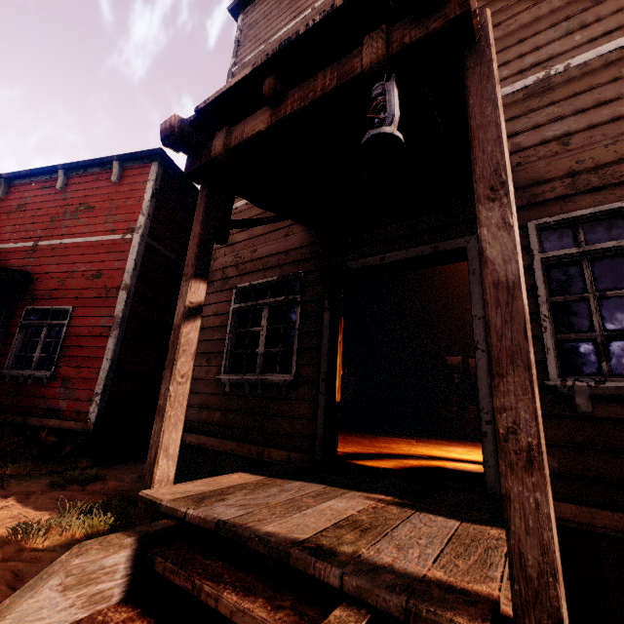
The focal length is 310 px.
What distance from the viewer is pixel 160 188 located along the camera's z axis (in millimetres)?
7605

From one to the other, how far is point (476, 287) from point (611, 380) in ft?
3.89

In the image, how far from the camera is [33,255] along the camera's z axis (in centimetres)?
767

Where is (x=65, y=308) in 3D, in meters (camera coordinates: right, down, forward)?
(-5.46, -0.08, 6.91)

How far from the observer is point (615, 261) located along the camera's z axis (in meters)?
6.70

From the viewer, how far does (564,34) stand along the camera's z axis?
3.23 metres

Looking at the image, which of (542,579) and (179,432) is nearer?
(542,579)

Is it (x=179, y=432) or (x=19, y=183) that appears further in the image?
(x=19, y=183)

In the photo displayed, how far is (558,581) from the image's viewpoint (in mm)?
950

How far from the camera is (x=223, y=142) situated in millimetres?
2383

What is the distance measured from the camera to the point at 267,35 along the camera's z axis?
6.90 m

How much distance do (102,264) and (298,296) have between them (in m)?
5.37

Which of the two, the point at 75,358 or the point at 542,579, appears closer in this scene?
the point at 542,579

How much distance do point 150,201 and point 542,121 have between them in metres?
7.36

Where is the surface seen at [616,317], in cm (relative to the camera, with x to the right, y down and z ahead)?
(817, 14, 837)

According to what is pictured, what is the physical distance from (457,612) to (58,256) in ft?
31.1

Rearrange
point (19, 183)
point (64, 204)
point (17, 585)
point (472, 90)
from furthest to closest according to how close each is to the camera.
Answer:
point (19, 183), point (64, 204), point (17, 585), point (472, 90)

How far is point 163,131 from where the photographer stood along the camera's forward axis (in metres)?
2.42

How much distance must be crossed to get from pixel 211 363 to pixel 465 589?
442cm

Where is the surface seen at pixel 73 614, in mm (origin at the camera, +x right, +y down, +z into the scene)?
(-1005, 1276, 1315)

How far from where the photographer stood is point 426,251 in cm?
333

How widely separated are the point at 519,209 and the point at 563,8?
7.70 ft

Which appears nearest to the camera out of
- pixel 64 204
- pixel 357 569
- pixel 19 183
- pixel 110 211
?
pixel 357 569
